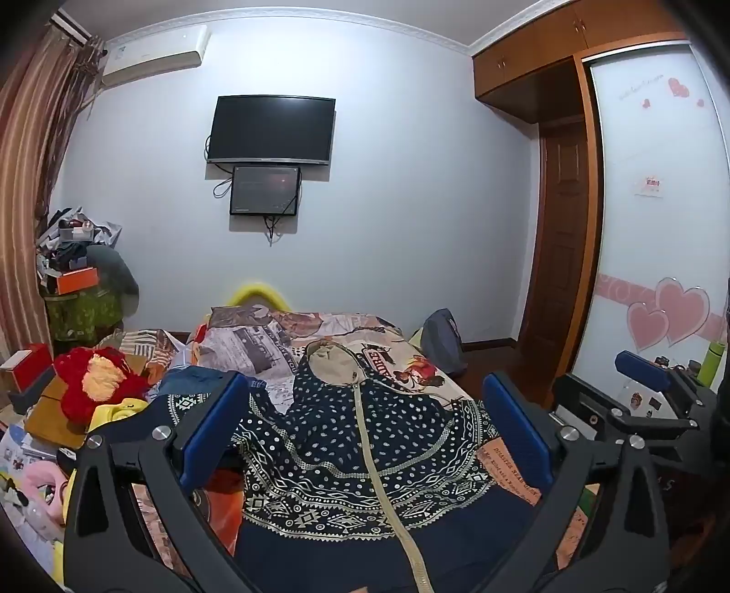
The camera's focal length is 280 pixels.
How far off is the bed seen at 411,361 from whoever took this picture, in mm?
Roughly 887 mm from the viewpoint.
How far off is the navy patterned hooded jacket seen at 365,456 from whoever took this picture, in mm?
Roughly 440 mm from the viewpoint.
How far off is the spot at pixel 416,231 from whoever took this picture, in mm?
Roughly 1797 mm from the viewpoint.
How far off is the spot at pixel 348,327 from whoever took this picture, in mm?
Roughly 1013 mm from the viewpoint.
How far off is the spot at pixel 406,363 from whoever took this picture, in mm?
Roughly 867 mm from the viewpoint.
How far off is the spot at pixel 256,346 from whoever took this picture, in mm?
Roughly 787 mm from the viewpoint.
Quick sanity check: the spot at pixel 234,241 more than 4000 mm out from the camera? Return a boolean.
False
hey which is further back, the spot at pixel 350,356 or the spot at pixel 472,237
Looks like the spot at pixel 472,237.
